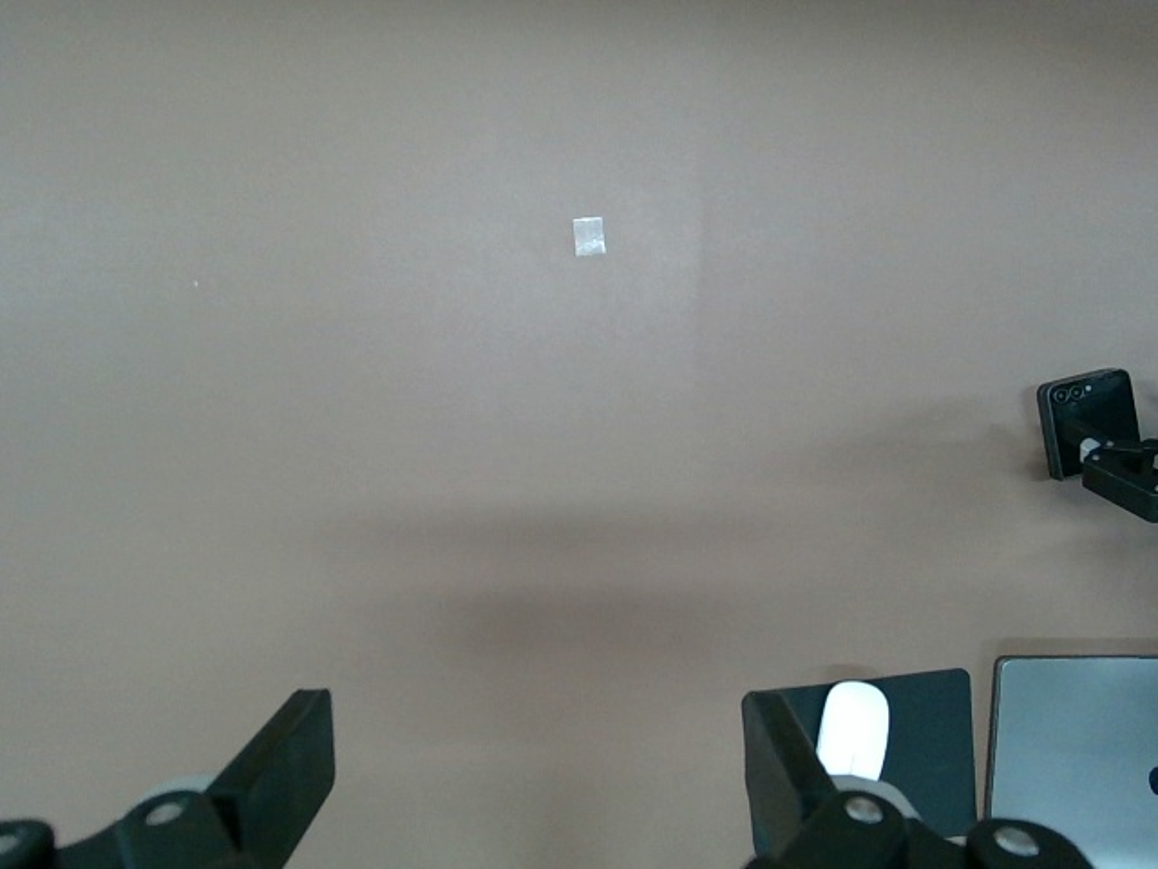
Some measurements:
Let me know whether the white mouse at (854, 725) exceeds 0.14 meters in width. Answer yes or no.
no
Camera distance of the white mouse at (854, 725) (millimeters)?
about 613 millimeters
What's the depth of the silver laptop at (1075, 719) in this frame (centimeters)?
about 62.3 centimeters
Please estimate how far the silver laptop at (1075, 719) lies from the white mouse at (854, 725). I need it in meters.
about 0.203 meters
